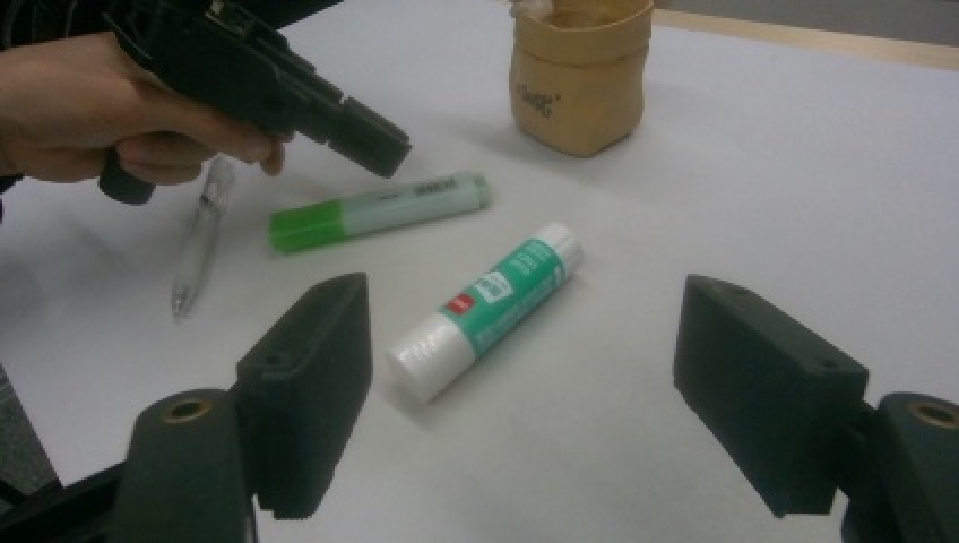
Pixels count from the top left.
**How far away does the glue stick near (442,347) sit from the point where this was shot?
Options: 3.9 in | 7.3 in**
7.3 in

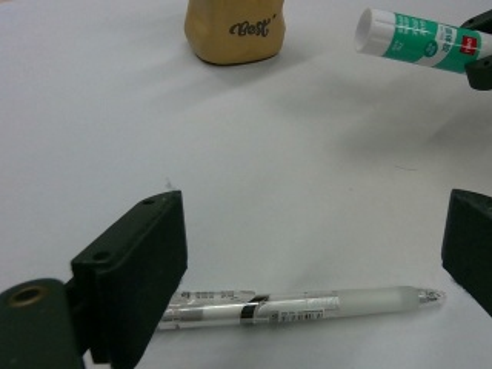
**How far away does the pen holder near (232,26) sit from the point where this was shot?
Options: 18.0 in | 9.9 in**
9.9 in

